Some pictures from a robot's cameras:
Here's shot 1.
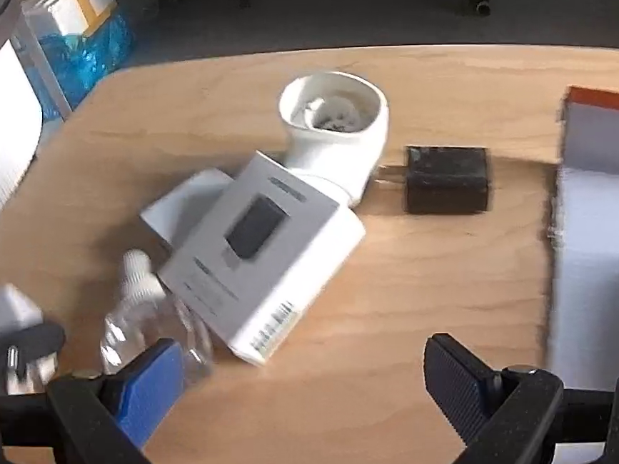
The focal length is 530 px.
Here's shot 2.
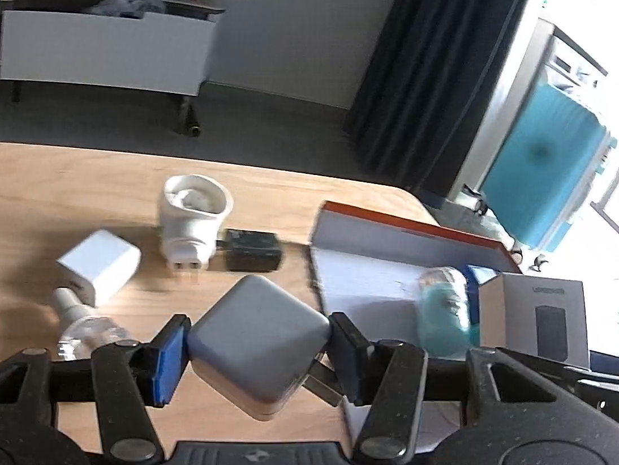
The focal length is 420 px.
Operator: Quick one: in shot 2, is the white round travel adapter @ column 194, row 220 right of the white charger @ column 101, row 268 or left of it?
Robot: right
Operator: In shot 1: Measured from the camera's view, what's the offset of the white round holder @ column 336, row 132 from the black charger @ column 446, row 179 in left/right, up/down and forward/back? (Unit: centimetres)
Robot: left: 5.6, then up: 2.0, then back: 1.3
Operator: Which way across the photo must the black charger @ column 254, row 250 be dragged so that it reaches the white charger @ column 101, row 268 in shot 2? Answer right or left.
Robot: left
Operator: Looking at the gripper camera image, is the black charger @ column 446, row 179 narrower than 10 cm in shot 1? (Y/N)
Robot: Y
